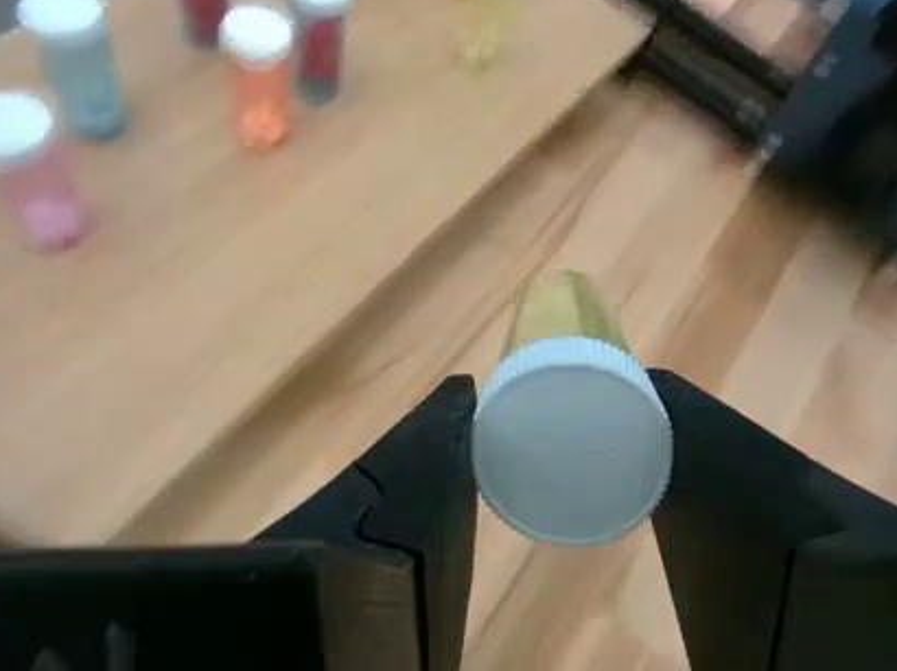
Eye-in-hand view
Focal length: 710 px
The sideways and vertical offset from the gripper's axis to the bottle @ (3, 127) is 6 inches to the left and 1 inch up.
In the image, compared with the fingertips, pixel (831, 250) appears higher.
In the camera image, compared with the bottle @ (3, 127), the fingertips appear lower.
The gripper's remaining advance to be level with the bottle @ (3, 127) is 5 inches.
